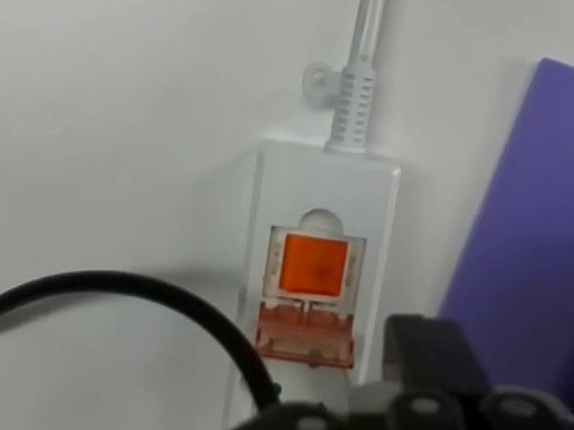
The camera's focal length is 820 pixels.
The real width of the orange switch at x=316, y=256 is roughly 22 millimetres.
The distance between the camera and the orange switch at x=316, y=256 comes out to 282 millimetres.
